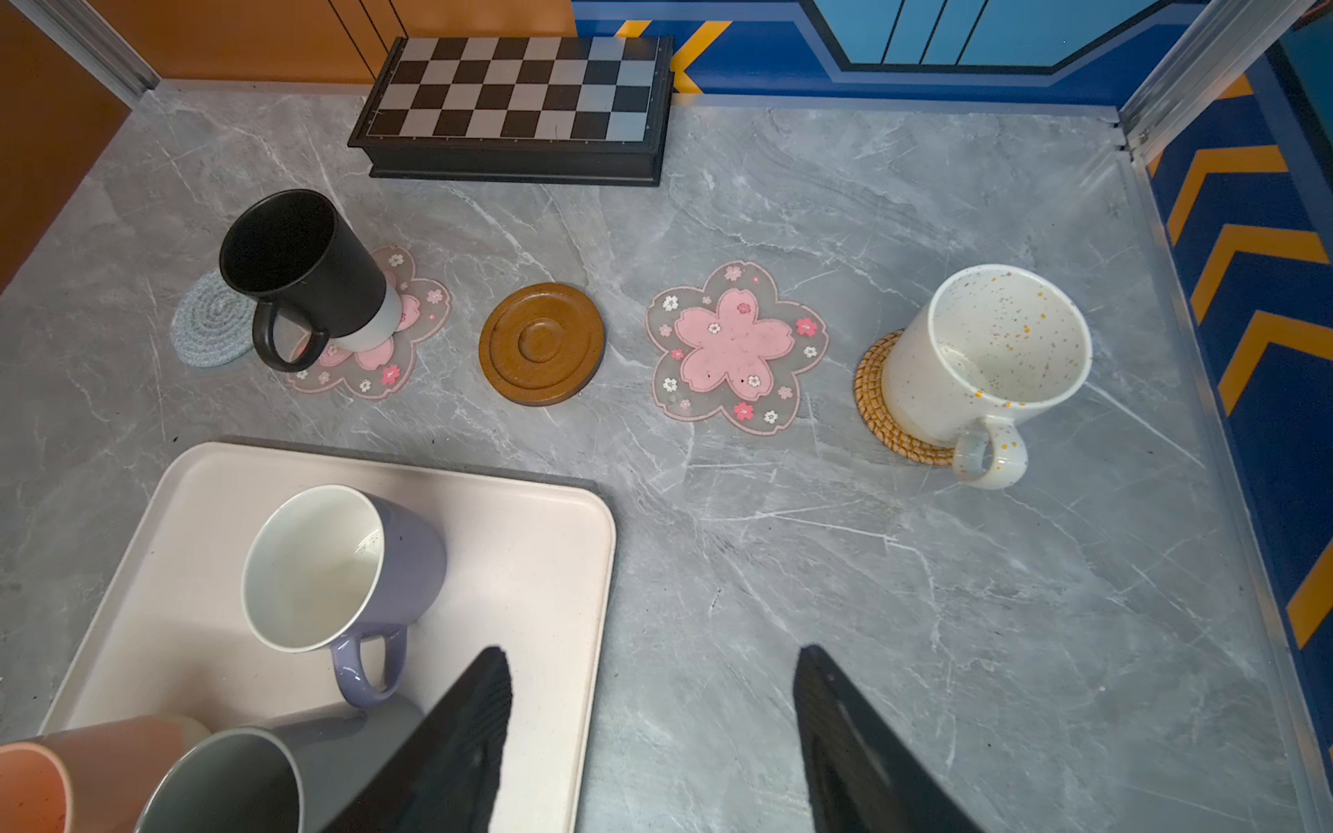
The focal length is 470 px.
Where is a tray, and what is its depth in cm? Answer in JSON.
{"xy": [169, 652], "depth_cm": 34.4}
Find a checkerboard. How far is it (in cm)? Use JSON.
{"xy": [479, 88], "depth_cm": 48.8}
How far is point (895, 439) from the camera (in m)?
0.354
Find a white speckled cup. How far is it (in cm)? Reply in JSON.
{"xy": [993, 354], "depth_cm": 34.1}
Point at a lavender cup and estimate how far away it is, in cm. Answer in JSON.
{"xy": [344, 562], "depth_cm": 33.8}
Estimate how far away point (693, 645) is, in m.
0.320
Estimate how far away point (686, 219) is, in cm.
45.2
